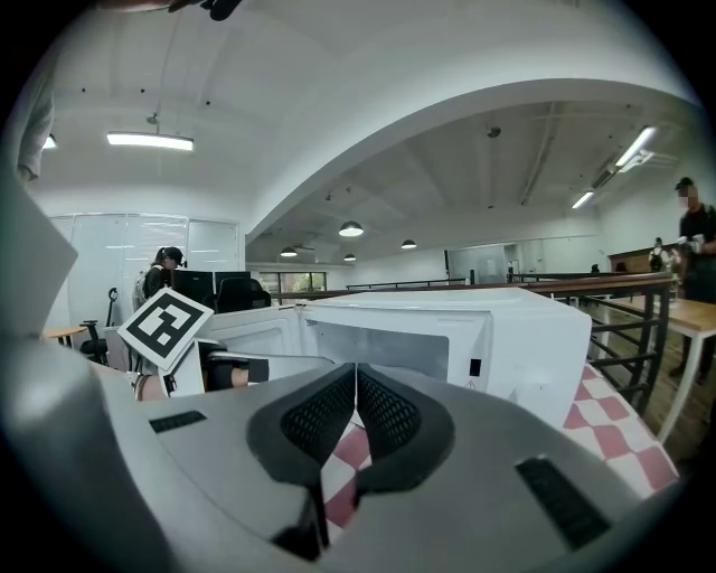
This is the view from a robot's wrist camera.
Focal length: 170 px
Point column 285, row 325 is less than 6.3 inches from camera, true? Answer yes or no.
No.
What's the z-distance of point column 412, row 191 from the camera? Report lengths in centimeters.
The camera is 358.3 centimeters from point column 412, row 191.
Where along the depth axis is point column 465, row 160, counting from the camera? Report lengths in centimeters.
Depth: 238.4 centimeters.
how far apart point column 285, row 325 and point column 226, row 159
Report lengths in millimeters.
3921 millimeters or so.
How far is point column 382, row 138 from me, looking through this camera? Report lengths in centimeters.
Somewhere near 103.5 centimeters.
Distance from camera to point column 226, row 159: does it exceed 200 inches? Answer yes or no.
No.
